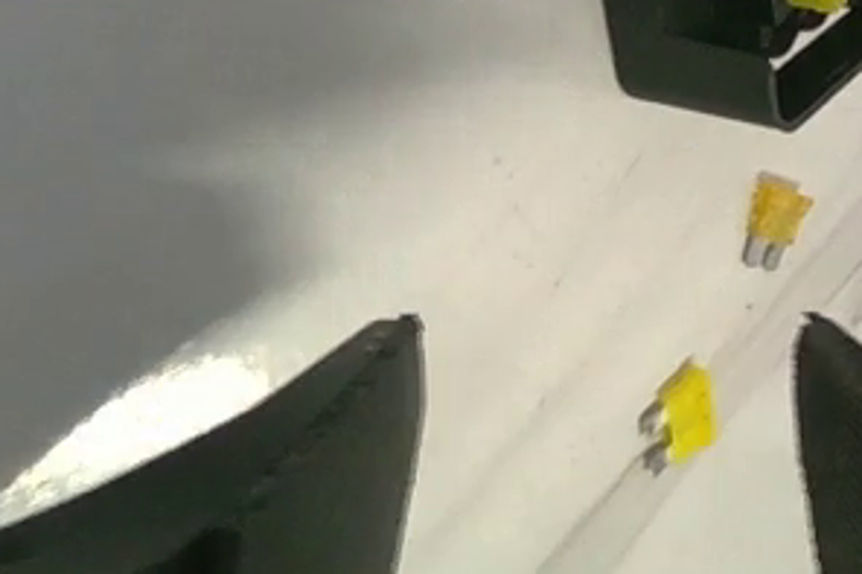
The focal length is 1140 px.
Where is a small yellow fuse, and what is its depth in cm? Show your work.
Position in the image: (679, 423)
Edges: (648, 452), (710, 390)
Apparent span = sqrt((710 - 648)^2 + (452 - 390)^2) = 88 px
Actual span ≈ 1.9 cm
Depth = focal length * actual span / apparent span = 1140 * 1.9 / 88 = 24.6 cm
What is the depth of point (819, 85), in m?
0.202
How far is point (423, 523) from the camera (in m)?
0.189
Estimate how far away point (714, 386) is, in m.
0.254
